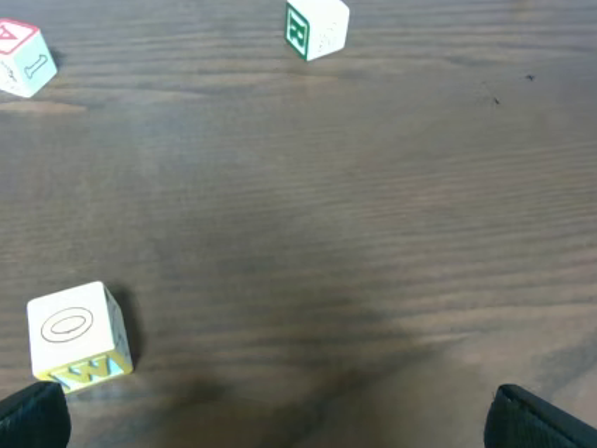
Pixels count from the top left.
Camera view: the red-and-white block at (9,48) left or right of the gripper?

Left

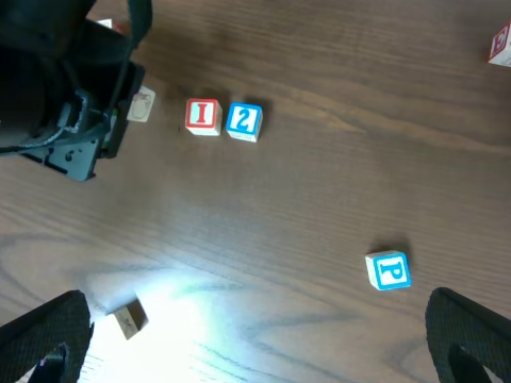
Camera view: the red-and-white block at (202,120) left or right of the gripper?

Left

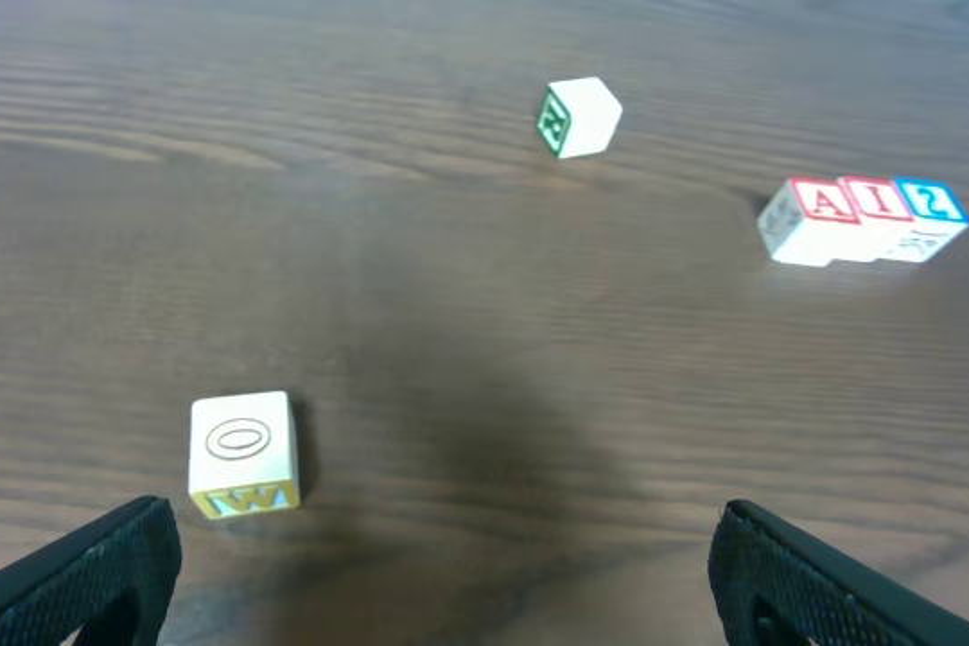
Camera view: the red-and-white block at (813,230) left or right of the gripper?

Right

